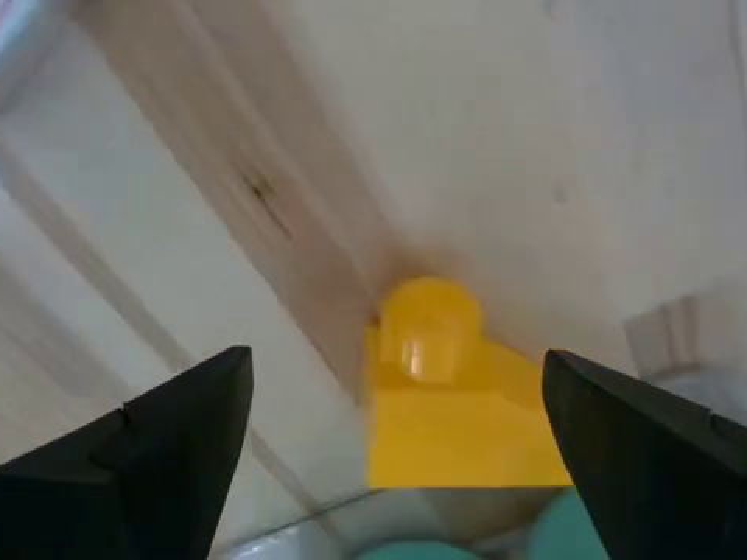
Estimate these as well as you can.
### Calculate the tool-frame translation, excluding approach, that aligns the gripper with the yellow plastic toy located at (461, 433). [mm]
20 right, then 32 down

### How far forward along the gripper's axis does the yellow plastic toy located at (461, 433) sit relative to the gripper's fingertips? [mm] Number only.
19

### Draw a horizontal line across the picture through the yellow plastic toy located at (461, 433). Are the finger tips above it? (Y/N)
Y

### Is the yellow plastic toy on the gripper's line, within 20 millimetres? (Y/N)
N

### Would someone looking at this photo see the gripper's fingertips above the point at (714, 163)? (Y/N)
N

